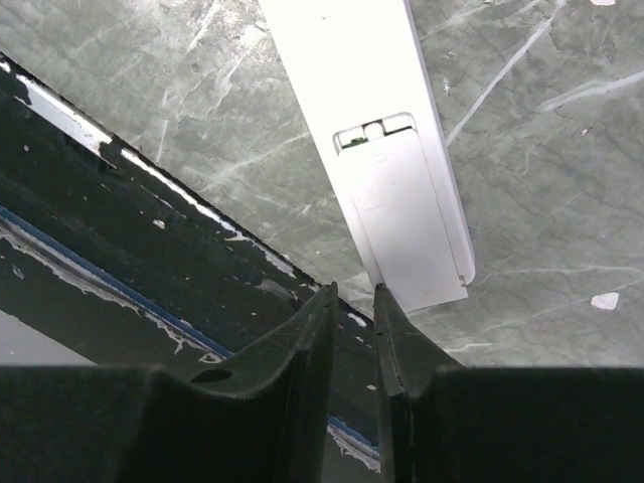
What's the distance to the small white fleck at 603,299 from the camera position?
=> 15.5 cm.
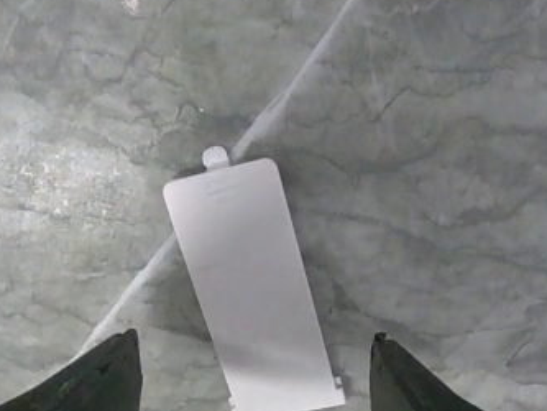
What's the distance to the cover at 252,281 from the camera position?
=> 15.3 cm.
